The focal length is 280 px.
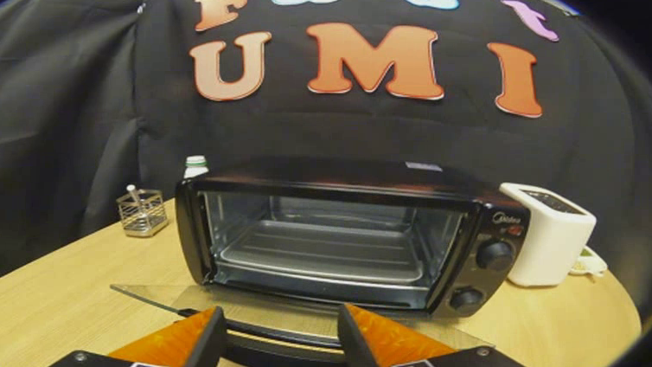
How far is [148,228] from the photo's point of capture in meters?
0.58

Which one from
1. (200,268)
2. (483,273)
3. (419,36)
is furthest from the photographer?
(419,36)

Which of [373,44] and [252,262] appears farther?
[373,44]

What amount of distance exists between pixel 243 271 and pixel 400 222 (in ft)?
0.90

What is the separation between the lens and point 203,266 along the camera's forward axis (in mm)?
317

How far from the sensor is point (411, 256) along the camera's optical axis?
0.35 metres

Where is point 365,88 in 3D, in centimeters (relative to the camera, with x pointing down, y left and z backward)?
(-32.0, -12.3, -79.0)

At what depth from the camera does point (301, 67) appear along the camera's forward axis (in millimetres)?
804

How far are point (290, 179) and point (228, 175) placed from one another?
7.6 centimetres

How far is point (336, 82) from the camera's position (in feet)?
2.63

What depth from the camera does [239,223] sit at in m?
0.39

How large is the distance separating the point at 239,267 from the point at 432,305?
230 mm

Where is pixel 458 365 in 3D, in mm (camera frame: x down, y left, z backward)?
(67, -49, -68)

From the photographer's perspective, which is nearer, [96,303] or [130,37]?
[96,303]

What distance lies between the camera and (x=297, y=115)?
2.810ft

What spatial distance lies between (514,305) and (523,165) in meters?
0.62

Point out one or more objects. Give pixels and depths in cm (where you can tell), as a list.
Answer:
- tabletop (67, 306): 24.7 cm
- small wire basket (143, 213)
- white toaster (552, 233)
- toaster oven (344, 238)
- bottle cap (196, 166): 60.8 cm

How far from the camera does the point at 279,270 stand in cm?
31.2
